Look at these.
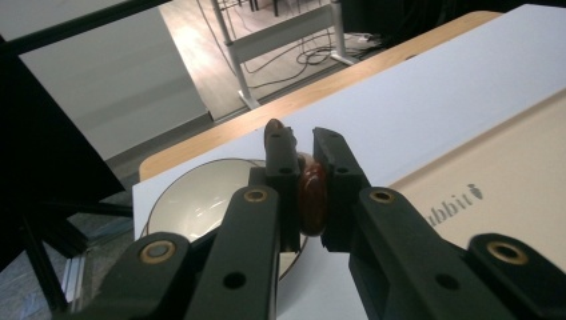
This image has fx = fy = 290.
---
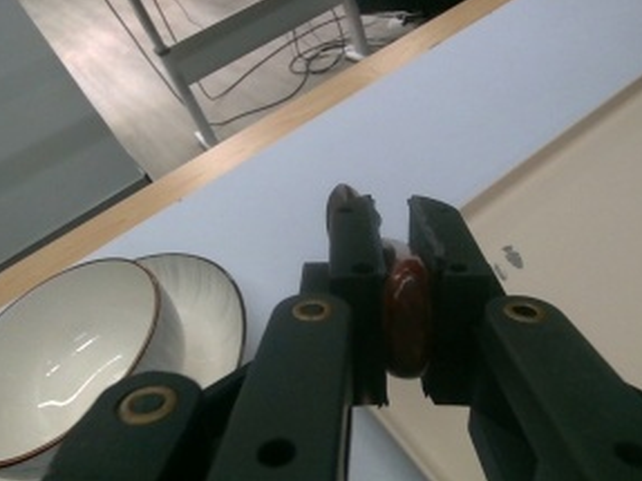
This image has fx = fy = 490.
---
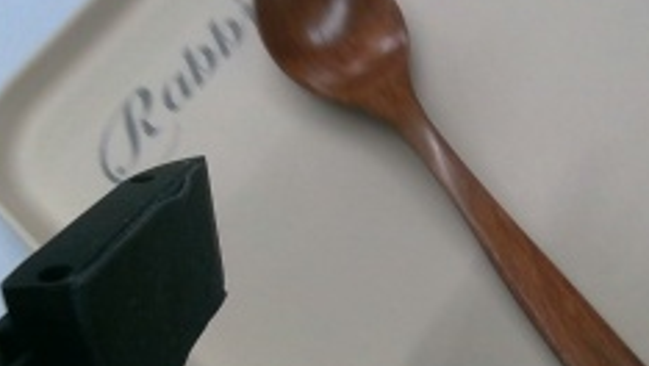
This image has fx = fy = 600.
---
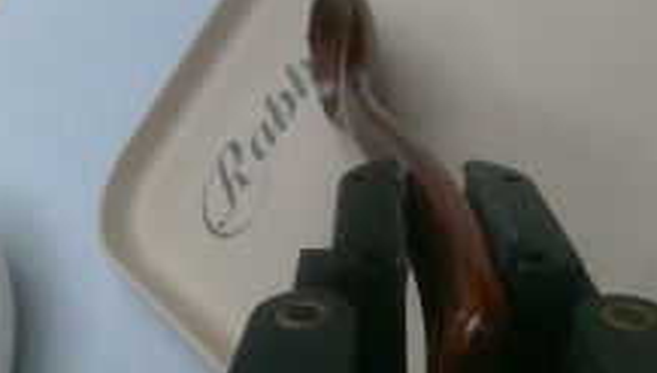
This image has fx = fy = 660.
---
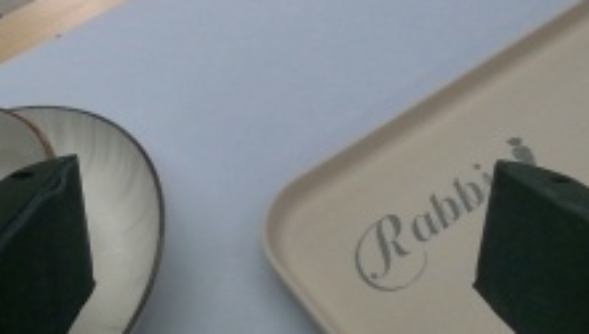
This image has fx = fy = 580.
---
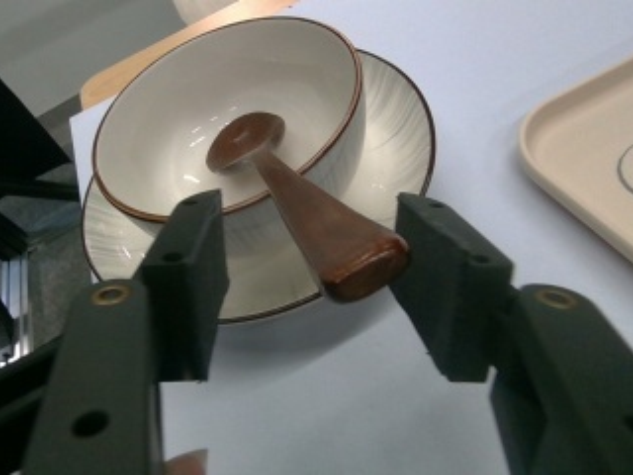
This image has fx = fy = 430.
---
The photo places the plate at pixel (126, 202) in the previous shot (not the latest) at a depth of 262 mm.
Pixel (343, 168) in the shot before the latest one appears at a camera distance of 271 mm.
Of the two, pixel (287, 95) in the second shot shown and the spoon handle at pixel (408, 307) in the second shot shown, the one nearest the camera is the spoon handle at pixel (408, 307) in the second shot shown.
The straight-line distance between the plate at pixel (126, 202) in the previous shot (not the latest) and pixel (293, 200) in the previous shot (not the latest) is 77 mm.
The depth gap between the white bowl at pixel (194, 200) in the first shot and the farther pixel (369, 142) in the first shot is 88 mm.
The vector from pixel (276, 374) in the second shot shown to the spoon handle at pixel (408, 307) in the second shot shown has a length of 33 mm.
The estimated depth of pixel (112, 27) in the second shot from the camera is 3852 mm.
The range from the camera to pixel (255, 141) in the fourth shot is 235 mm.
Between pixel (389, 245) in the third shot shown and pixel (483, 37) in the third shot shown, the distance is 71 mm.
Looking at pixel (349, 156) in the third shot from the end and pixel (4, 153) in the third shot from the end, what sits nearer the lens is pixel (349, 156) in the third shot from the end.
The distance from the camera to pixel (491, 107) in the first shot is 373 mm.
